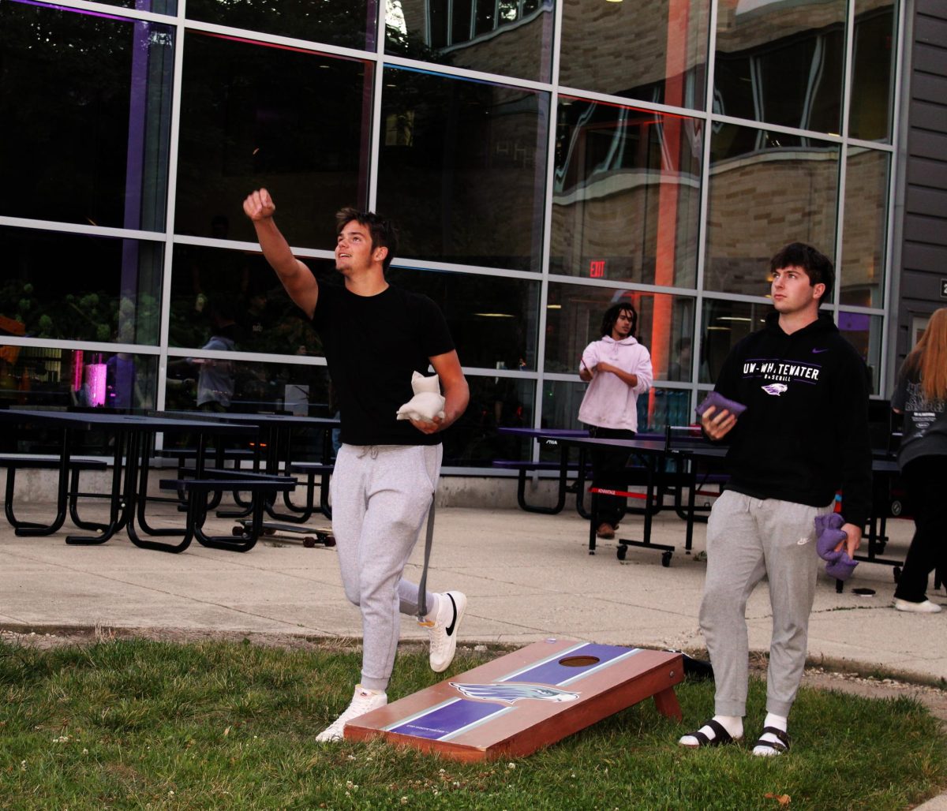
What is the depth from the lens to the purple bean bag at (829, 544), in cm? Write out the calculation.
Edges: (823, 514), (844, 580)
Actual size across the view: about 24.1 cm
Apparent size = sqrt((844 - 823)^2 + (580 - 514)^2) = 69 px
Focal length: about 1380 px
Distance = focal length * actual size / apparent size = 1380 * 24.1 / 69 = 482.0 cm
